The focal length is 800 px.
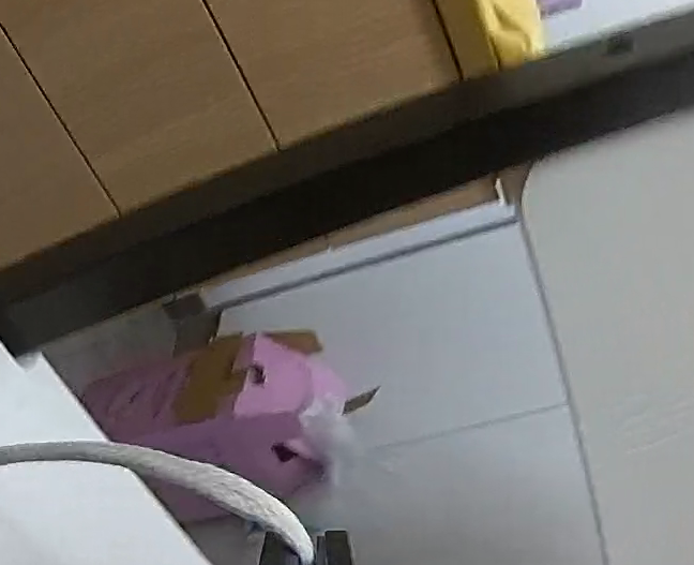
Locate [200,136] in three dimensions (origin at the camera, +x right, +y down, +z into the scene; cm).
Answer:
(-10.8, -11.0, 59.0)

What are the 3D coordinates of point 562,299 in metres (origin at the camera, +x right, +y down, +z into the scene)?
(0.080, 0.006, 0.293)

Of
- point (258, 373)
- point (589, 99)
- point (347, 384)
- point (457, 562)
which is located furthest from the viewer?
point (347, 384)

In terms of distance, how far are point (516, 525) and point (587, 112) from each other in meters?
0.605

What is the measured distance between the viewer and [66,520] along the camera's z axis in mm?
274

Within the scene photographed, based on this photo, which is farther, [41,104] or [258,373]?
[258,373]

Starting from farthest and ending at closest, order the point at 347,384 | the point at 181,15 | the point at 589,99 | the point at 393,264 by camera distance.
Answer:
the point at 393,264, the point at 347,384, the point at 181,15, the point at 589,99

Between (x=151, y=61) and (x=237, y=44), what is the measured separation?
0.064m

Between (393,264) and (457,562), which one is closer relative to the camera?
(457,562)

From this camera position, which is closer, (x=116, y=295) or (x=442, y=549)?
(x=116, y=295)

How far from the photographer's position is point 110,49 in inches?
21.43

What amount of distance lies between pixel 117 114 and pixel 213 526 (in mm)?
539

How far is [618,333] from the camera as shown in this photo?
30.3 centimetres

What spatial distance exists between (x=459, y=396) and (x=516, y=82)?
2.344 ft

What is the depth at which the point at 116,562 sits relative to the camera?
0.961 ft

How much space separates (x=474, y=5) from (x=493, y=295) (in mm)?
581

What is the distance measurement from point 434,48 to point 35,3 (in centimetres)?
28.3

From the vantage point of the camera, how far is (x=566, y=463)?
31.56 inches

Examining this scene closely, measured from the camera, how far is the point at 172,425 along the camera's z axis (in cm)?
84.7

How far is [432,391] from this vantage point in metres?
0.954

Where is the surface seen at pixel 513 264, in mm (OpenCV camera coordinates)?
(227, -27, 1083)

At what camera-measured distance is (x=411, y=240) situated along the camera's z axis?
119.3cm

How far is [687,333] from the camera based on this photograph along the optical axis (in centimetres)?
30.5
